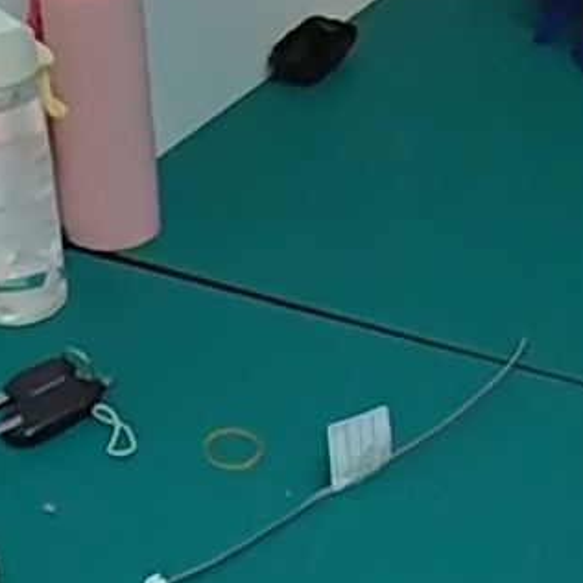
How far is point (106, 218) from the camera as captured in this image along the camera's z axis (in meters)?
0.76

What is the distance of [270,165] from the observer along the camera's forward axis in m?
1.08

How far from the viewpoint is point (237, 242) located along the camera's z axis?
1.16 metres

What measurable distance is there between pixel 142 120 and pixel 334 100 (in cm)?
29.7

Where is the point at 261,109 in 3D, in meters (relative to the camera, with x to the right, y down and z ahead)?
(-0.029, -0.172, 1.043)

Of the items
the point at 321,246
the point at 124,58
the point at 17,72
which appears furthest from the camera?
the point at 321,246

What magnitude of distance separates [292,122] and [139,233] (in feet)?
0.98

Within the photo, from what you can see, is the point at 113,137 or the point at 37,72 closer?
the point at 37,72

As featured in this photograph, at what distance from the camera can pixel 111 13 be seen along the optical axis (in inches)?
26.91

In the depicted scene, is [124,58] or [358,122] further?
[358,122]

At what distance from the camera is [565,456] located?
0.62 meters

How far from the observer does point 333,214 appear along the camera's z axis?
42.30 inches

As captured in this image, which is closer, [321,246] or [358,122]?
[358,122]

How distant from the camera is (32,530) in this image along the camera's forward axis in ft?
1.77

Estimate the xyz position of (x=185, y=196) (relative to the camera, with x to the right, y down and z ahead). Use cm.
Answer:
(-11.1, -9.9, 115.5)

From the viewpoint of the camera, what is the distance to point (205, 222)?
1.16 m

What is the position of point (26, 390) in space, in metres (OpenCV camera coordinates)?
(-0.149, 0.055, 0.622)

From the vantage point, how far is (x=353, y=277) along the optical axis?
1125 mm

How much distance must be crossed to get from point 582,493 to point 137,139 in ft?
1.19

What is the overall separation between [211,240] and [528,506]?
0.60m

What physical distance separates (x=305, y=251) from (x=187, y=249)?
0.14 metres

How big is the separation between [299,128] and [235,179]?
11.2 cm

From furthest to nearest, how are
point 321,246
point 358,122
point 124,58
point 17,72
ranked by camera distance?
point 321,246
point 358,122
point 124,58
point 17,72
